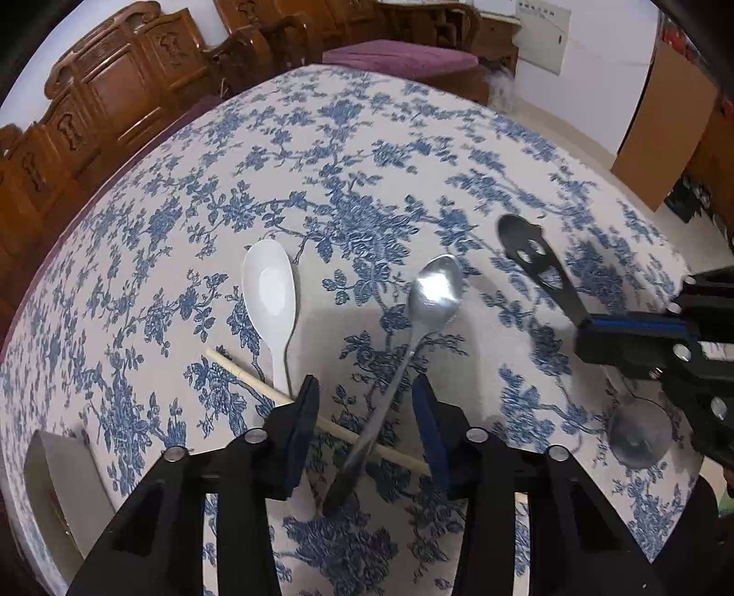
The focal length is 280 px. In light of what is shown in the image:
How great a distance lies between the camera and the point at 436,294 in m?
0.145

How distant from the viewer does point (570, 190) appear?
186 millimetres

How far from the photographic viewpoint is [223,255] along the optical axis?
188 millimetres

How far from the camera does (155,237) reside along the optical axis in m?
0.214

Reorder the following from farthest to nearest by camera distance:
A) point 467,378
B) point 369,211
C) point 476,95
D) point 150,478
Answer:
point 476,95
point 369,211
point 467,378
point 150,478

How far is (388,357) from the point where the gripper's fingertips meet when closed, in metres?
0.021

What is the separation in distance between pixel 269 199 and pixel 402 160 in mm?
115

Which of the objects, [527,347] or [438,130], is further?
[438,130]

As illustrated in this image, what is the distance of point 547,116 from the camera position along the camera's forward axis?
1015mm

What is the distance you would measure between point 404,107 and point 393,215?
185 millimetres

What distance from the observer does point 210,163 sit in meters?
0.255

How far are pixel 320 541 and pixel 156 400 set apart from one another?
0.137 meters

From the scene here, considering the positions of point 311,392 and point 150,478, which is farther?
point 311,392

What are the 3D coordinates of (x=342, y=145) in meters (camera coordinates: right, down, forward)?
(-0.023, -0.156, 0.232)

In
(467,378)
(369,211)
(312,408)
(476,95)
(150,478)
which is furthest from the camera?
(476,95)

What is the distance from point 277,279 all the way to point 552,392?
6.74 inches

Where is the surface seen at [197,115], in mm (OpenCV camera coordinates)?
(-550, -638, 625)

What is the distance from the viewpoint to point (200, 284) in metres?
0.179

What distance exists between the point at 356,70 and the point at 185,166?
1.049 ft

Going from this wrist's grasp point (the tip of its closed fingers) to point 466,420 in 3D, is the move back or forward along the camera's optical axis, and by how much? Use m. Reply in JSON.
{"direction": "back", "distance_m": 0.046}

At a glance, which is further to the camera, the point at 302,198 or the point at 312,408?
the point at 302,198

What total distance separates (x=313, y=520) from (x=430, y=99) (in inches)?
16.21

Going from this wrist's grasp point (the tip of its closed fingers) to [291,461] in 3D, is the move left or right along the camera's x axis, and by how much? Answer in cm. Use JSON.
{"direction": "left", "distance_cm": 2.2}

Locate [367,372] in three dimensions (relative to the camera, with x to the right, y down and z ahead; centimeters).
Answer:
(0.1, 3.1, 14.2)

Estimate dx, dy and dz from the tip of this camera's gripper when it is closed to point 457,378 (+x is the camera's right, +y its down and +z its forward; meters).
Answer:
(0.047, -0.001, 0.005)

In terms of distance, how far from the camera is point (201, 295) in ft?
0.574

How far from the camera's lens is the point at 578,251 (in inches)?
6.28
